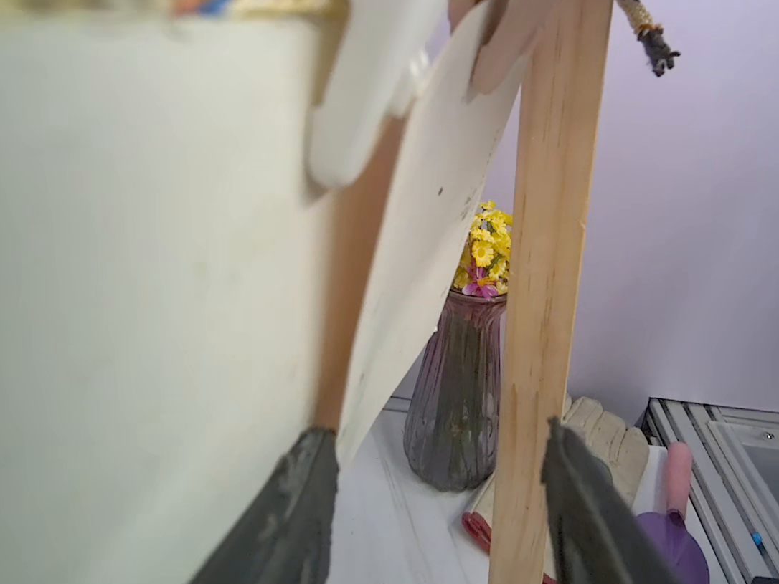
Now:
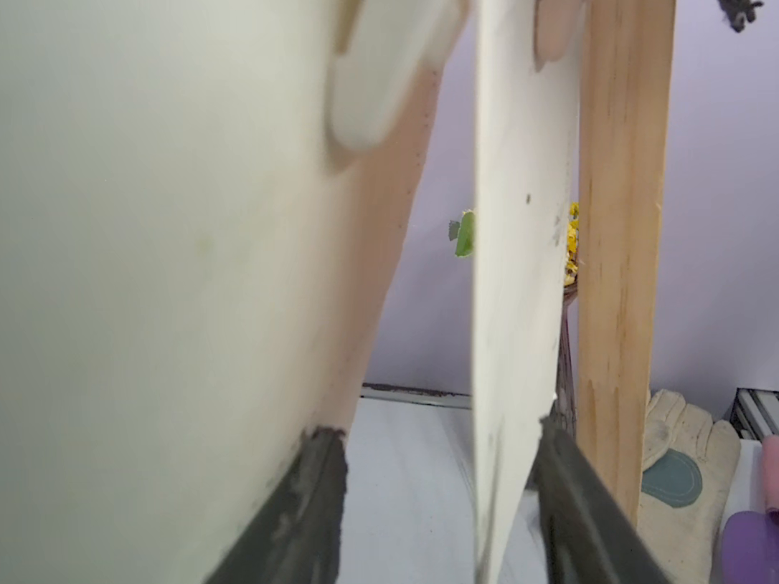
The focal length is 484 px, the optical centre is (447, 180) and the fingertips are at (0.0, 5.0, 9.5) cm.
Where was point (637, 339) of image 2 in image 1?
[558, 347]
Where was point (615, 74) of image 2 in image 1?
[552, 103]
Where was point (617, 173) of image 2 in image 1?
[548, 193]
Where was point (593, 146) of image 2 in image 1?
[528, 167]
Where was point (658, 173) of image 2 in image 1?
[584, 195]
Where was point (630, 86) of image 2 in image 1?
[564, 114]
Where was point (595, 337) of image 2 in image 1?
[520, 343]
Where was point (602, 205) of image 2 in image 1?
[533, 221]
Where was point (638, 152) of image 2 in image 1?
[568, 175]
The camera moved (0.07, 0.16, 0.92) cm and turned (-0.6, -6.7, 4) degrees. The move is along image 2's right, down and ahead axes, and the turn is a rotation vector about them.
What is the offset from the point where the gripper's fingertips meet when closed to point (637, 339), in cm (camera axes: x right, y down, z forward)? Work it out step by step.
Same point in image 1: (558, 347)
Lens distortion: small
Without the rotation = (558, 347) rotated by (0.6, 6.7, -4) degrees = (631, 337)
Disparity in x = 631 - 637 = -6 px, too small to triangulate
Depth by eye ≈ 18.4 cm
Right of the camera ≈ 7.2 cm
Down from the camera ≈ 5.7 cm
Offset = (right, down, depth) - fingertips = (7.2, 5.7, 18.4) - (0.0, 5.0, 9.5) = (7.2, 0.7, 8.9) cm
Between the fingers? no
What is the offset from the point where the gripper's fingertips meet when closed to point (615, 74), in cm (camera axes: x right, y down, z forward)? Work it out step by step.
Same point in image 1: (552, 103)
Lens distortion: small, but non-square pixels can throw off triangulation
Depth by eye ≈ 15.5 cm
Right of the camera ≈ 5.4 cm
Down from the camera ≈ -3.2 cm
Offset = (right, down, depth) - fingertips = (5.4, -3.2, 15.5) - (0.0, 5.0, 9.5) = (5.4, -8.2, 6.0) cm
Between the fingers? no
